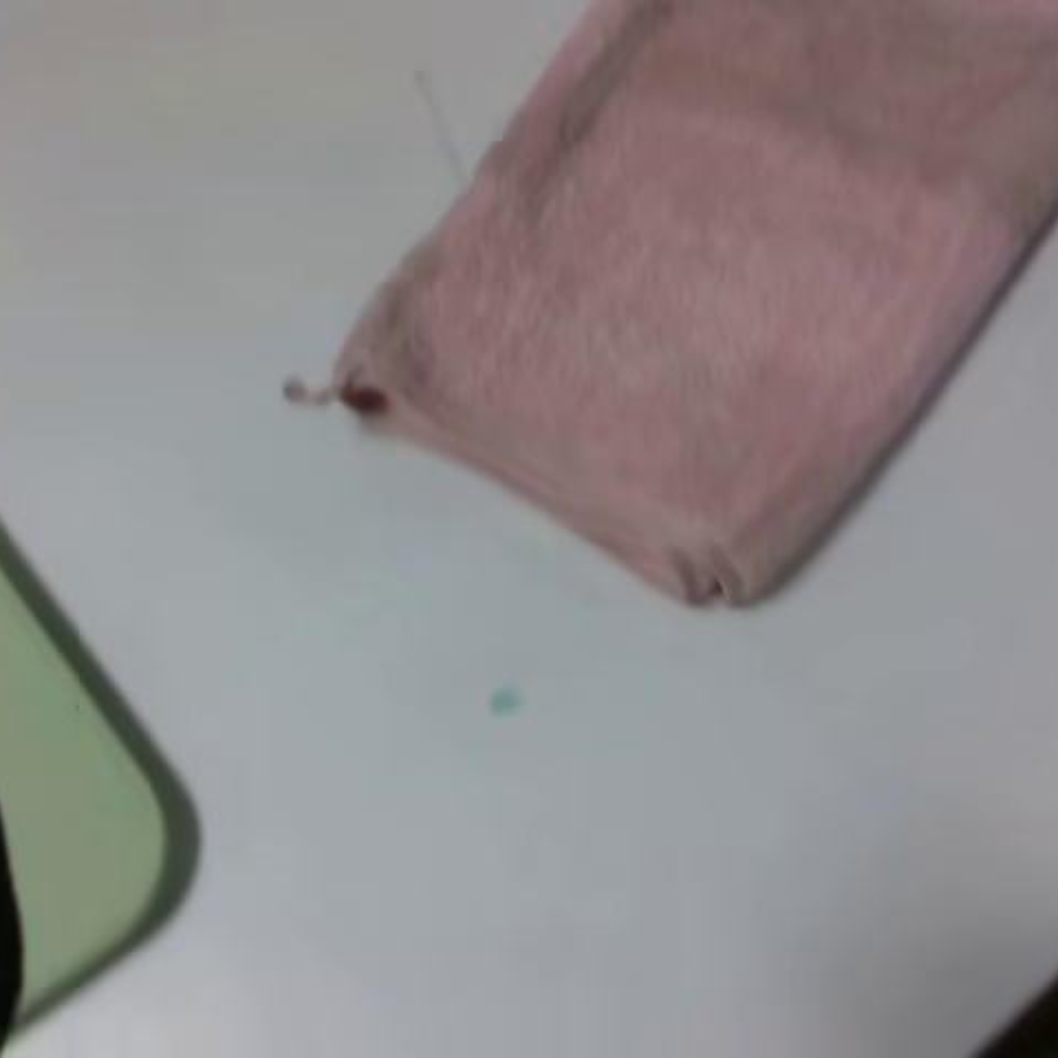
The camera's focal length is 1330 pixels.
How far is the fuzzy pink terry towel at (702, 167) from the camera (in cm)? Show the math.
Real size ≈ 15.9 cm
Edges: (552, 64), (960, 346)
Apparent size = √((960 - 552)² + (346 - 64)²) = 496 px
Depth = focal length × real size / apparent size = 1330 × 15.9 / 496 = 42.6 cm
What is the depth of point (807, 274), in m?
0.42
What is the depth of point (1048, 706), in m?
0.38
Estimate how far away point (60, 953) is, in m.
0.37
